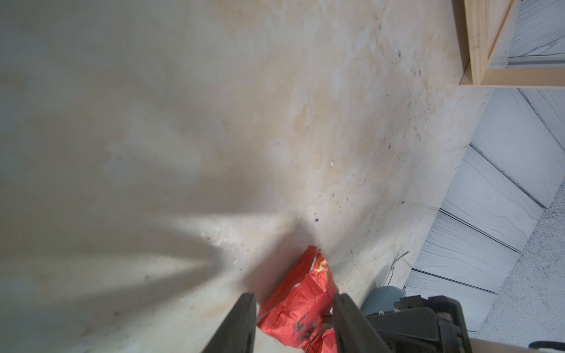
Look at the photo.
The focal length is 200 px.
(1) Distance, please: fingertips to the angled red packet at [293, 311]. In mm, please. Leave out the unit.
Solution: 29
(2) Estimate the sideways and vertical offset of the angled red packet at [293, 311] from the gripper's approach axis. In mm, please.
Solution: right by 2, down by 27
